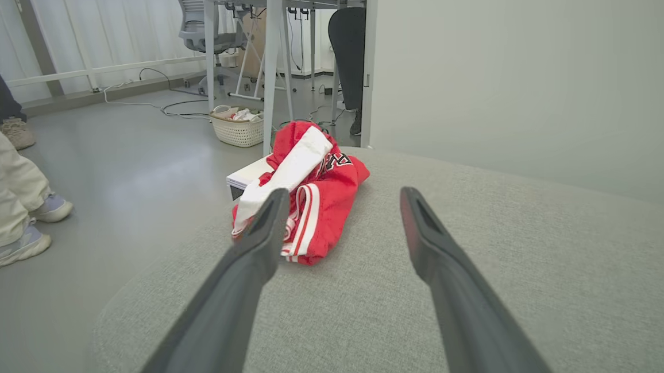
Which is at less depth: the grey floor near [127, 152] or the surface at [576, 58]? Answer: The surface at [576, 58]
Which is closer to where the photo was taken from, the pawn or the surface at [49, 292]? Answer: I don't see the pawn anywhere in the frame.
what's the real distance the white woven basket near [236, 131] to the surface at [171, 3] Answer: Roughly 204 centimetres
